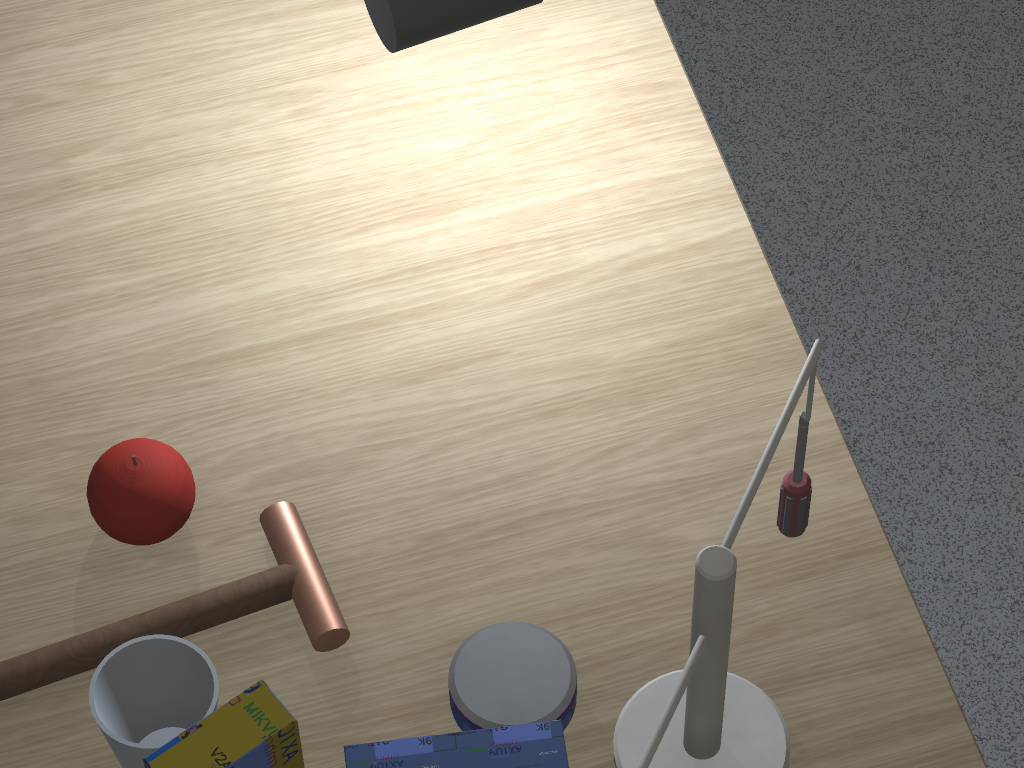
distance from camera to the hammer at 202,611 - 1.97 metres
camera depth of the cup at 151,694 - 1.91 metres
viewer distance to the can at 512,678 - 1.93 metres
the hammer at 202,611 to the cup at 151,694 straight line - 0.08 metres
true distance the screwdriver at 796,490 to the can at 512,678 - 0.23 metres
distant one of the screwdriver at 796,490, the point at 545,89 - the point at 545,89
